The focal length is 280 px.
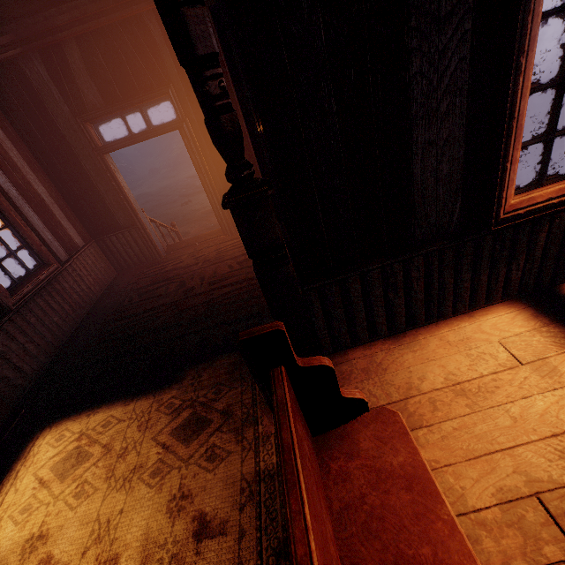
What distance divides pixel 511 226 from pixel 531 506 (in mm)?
1879

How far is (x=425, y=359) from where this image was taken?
2.41 m

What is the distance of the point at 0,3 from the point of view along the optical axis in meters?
3.99

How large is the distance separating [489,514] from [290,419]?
4.55ft

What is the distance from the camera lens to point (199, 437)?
2373 millimetres

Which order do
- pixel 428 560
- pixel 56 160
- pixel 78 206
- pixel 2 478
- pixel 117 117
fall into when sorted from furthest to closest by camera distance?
1. pixel 117 117
2. pixel 78 206
3. pixel 56 160
4. pixel 2 478
5. pixel 428 560

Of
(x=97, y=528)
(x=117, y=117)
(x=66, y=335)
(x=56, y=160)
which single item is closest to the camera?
(x=97, y=528)

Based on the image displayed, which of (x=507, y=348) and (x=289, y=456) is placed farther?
(x=507, y=348)

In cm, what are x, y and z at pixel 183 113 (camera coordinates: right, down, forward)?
(-173, -295, 492)

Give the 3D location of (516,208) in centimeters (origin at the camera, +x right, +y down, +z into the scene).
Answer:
(177, -56, 214)

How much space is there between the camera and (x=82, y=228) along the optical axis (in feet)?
18.7

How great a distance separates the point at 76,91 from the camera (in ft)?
15.2

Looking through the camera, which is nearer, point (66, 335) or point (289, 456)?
point (289, 456)

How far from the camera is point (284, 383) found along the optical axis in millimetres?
1259

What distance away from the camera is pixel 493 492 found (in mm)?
1610

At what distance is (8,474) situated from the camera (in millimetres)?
2627

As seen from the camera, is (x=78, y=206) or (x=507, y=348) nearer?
(x=507, y=348)

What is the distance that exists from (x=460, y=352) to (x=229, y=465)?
2.07 m

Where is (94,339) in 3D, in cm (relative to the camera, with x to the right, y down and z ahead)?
(-280, 84, 419)

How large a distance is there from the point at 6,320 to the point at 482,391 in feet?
17.3

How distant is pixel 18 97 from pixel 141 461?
231 inches

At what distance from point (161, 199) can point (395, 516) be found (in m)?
19.3

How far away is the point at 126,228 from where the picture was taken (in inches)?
229
